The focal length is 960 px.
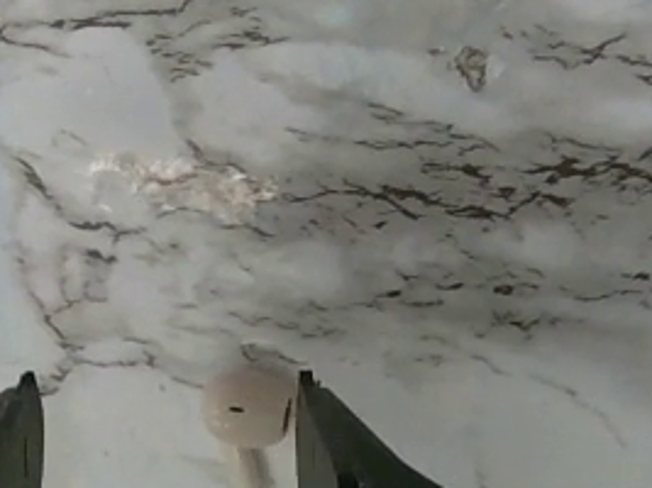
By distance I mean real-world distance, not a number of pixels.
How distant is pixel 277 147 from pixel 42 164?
52 mm

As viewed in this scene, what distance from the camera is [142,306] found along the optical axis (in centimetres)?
19.6

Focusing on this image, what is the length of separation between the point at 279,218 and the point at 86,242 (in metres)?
0.044

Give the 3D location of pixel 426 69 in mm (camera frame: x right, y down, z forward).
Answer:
(16, -28, 161)

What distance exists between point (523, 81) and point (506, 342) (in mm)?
46

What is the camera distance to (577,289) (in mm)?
166

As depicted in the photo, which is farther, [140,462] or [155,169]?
[140,462]

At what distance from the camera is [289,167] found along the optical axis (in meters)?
0.175

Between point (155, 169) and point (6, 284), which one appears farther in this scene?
point (6, 284)

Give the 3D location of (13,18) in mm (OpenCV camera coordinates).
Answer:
(-61, -44, 183)

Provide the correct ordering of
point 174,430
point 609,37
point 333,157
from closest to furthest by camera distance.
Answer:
point 609,37
point 333,157
point 174,430

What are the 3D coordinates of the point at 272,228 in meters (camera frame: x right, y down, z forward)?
(-0.010, -0.003, 0.180)

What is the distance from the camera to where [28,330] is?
0.208 meters

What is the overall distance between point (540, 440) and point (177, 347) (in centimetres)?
7.3

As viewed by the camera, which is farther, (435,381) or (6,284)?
(6,284)

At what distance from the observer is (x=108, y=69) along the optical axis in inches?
7.09

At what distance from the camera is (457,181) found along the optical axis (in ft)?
0.545

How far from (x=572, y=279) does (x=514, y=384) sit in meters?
0.023

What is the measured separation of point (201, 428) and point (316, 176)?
0.063m

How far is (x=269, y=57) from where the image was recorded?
0.169m

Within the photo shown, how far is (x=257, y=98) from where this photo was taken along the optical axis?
173 millimetres

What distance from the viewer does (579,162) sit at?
0.159 meters

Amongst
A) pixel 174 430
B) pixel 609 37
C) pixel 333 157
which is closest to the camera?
pixel 609 37
